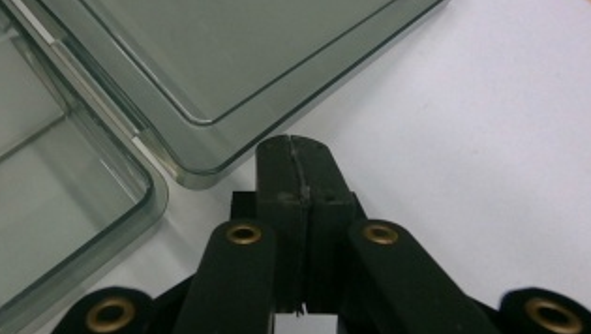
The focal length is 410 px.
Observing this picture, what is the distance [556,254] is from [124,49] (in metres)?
0.153

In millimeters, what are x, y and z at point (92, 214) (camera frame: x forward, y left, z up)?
(112, 58, -14)

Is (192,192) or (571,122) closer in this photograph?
(192,192)

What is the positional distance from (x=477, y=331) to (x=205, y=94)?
0.100 m

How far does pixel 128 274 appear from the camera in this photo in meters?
0.110

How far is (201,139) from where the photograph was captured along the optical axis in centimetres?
12.3

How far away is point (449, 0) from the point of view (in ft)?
0.539

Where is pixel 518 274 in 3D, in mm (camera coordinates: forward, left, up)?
(133, -68, -33)

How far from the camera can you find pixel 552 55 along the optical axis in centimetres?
16.5

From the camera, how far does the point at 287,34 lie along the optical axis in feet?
0.463

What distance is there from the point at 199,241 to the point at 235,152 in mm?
28

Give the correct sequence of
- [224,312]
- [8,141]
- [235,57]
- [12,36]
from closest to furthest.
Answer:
[224,312], [12,36], [8,141], [235,57]

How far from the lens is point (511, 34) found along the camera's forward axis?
165mm

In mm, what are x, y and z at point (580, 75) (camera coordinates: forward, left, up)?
(164, -108, 35)

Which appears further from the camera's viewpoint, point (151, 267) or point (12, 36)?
point (151, 267)

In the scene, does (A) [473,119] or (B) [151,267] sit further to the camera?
(A) [473,119]

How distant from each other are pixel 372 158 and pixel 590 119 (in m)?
0.086

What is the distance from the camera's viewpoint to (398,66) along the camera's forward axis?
0.492 feet

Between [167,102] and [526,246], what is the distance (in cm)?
12.2

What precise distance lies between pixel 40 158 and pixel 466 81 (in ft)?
0.477

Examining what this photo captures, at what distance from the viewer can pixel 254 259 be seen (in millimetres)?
63

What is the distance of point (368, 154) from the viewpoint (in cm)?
13.6

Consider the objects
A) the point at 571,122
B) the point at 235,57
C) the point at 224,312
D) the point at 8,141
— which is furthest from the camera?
the point at 571,122
